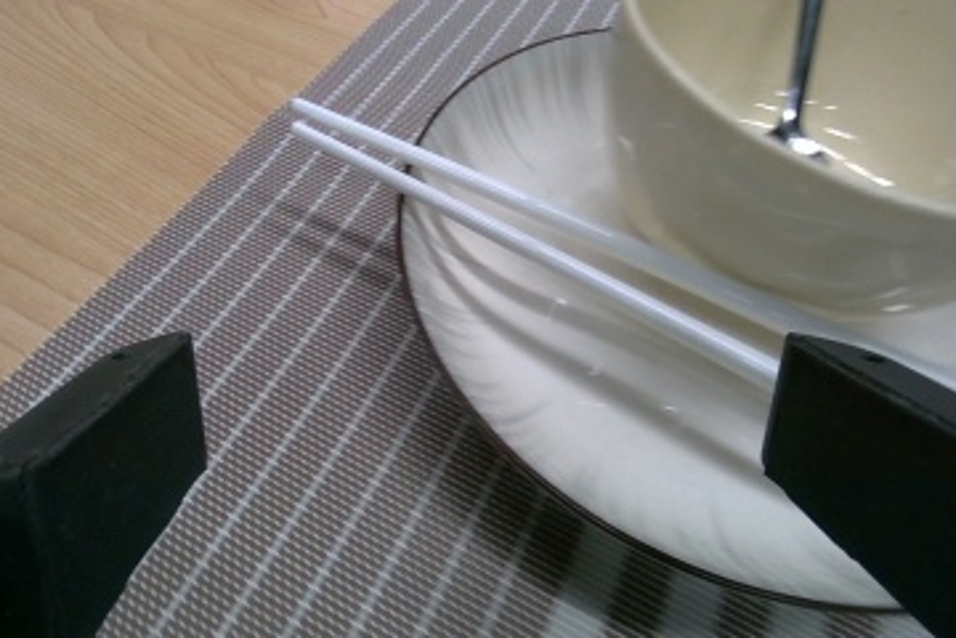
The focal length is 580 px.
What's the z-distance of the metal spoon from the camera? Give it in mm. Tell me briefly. Roughly 164mm.
